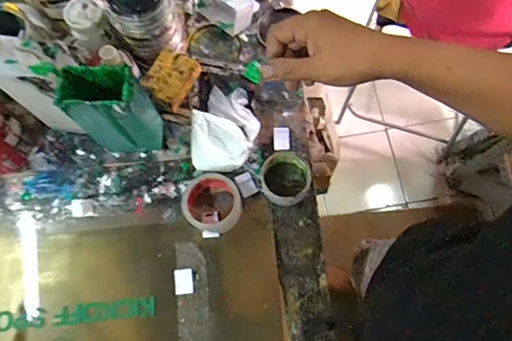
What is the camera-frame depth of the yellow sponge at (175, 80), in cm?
73.0
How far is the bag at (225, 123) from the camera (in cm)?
72.8
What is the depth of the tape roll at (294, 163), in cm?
70.8
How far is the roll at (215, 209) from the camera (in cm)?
68.2
